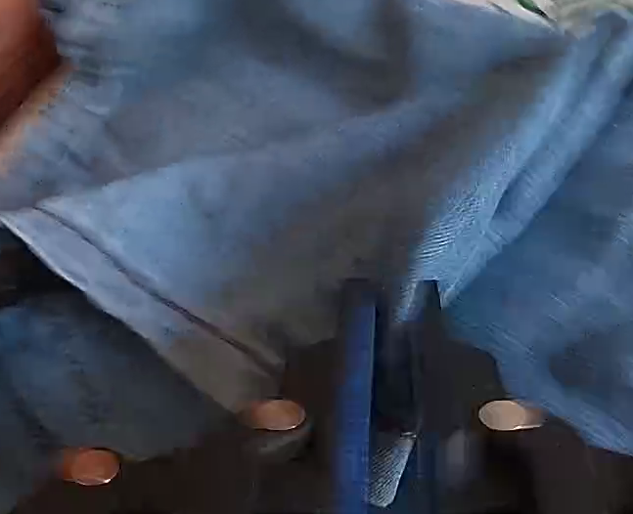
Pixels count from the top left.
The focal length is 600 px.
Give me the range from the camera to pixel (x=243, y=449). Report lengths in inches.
roughly 3.1 inches
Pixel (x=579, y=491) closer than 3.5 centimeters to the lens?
no
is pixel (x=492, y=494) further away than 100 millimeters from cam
no
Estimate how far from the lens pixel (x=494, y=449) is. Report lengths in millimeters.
roughly 77 millimeters
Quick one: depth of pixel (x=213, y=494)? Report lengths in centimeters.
roughly 7.0 centimeters
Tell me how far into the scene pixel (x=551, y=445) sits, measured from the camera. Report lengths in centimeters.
roughly 7.2 centimeters
